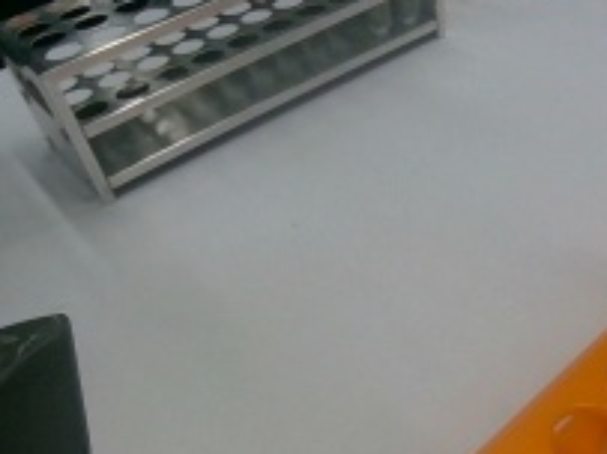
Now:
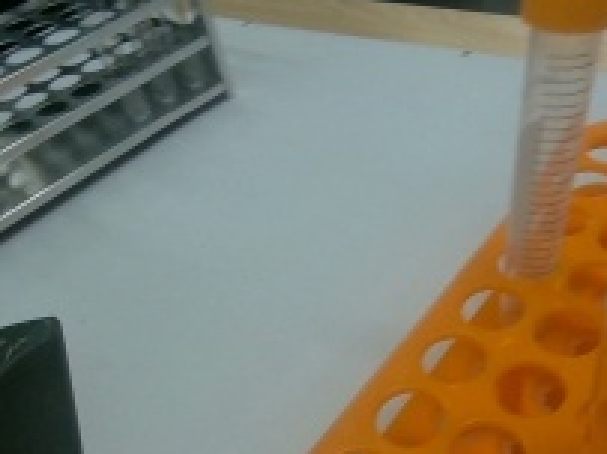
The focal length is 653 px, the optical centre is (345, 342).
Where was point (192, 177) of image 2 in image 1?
[402, 108]
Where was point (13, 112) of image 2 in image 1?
[239, 25]
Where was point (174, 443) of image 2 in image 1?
[392, 345]
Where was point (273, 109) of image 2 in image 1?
[484, 51]
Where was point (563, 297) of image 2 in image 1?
out of view
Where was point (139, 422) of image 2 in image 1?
[354, 322]
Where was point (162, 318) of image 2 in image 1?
[376, 231]
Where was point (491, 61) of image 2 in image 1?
out of view
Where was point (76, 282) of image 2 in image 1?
[287, 190]
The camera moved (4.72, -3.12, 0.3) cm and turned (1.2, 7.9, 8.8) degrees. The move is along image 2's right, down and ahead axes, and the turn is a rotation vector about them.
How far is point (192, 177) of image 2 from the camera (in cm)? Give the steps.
Match in image 1: (402, 108)
Lens distortion: small
Corrected for the turn = (402, 108) rotated by (-1.2, -7.9, -8.8) degrees = (277, 124)
Disparity in x = 277 − 192 = 85 px
Pixels from centre = 277 − 345 = -68 px
Depth = (focal length × move right − pixels from centre × move ahead) / disparity = (653 × 4.72 − (-68) × 0.3) / 85 = (3082.16 − (-20.4)) / 85 = 3102.56 / 85 = 36.5 cm
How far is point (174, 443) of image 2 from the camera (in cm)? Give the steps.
Match in image 1: (392, 345)
Lens distortion: small
Corrected for the turn = (392, 345) rotated by (-1.2, -7.9, -8.8) degrees = (303, 358)
Disparity in x = 303 − 174 = 129 px
Pixels from centre = 303 − 345 = -42 px
Depth = (focal length × move right − pixels from centre × move ahead) / disparity = (653 × 4.72 − (-42) × 0.3) / 129 = (3082.16 − (-12.6)) / 129 = 3094.76 / 129 = 24.0 cm
